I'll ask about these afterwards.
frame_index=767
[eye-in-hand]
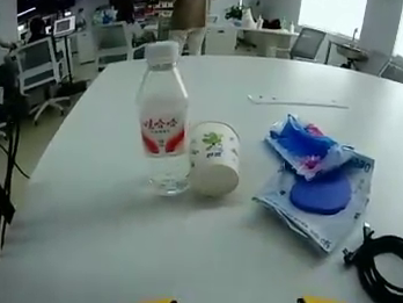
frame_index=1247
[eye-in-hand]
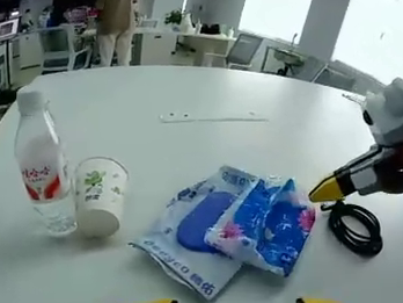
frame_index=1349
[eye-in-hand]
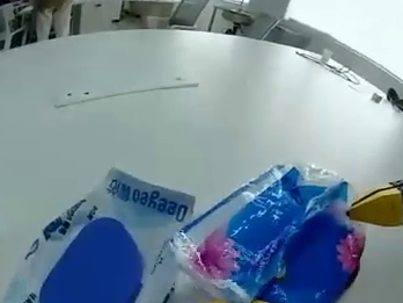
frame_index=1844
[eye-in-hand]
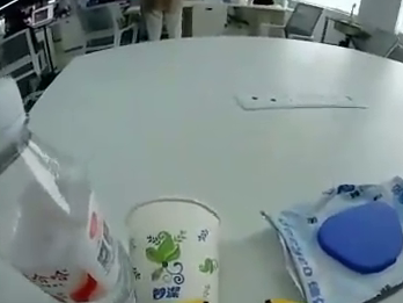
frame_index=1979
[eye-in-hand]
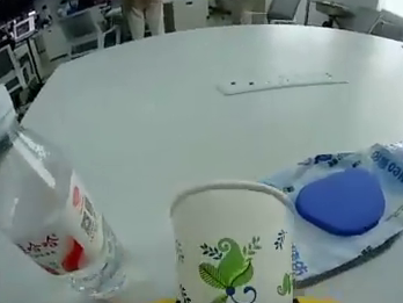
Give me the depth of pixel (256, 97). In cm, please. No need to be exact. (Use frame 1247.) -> I'd say 83 cm.
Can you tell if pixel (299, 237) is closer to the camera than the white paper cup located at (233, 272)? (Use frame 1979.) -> No.
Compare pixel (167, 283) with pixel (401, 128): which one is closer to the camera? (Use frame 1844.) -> Closer: pixel (167, 283)
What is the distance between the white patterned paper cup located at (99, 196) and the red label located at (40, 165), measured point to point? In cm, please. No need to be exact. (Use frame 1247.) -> Close to 8 cm.
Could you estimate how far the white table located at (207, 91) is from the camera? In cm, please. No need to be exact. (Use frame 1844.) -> About 45 cm from the camera.
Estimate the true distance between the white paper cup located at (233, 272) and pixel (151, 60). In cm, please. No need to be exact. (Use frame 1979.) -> 61 cm
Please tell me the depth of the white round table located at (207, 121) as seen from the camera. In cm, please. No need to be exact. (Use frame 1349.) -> About 40 cm.
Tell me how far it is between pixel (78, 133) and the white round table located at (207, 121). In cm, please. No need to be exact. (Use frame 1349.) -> About 20 cm apart.
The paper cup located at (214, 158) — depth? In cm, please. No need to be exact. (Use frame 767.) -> Depth: 27 cm.
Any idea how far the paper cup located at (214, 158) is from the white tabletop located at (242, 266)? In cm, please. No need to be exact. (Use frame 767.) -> That's roughly 12 cm.
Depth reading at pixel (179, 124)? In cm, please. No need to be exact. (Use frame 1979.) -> About 35 cm.
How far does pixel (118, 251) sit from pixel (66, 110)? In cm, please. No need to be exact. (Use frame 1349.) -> Close to 28 cm.
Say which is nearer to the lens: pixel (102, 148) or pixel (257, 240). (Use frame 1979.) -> Pixel (257, 240) is nearer.
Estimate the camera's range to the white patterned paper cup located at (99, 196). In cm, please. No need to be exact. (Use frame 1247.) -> 25 cm.
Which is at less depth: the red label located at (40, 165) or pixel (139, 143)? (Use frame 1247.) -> The red label located at (40, 165) is nearer.
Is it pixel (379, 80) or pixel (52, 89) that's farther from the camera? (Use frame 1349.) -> That's pixel (379, 80).
